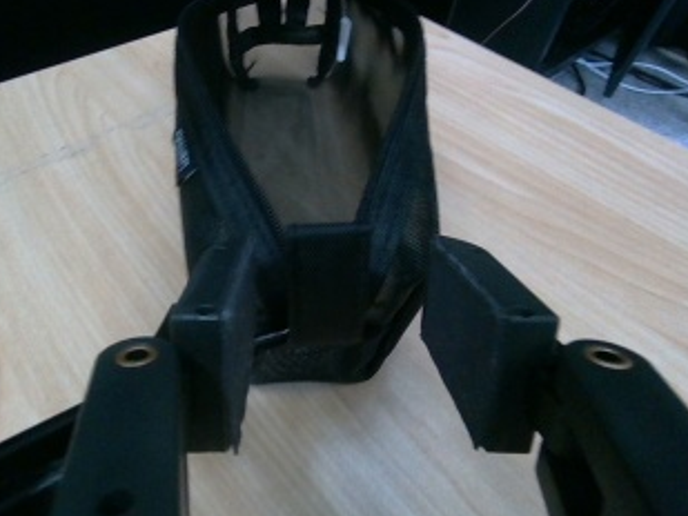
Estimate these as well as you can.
The depth of the spot at pixel <660, 274> is 23.1 cm.
The depth of the spot at pixel <232, 243> is 9.8 cm.
The depth of the spot at pixel <261, 448> is 15.3 cm.
The depth of the spot at pixel <482, 58> is 34.3 cm.
The depth of the spot at pixel <283, 285> is 10.9 cm.
The depth of the spot at pixel <637, 232> is 24.7 cm.
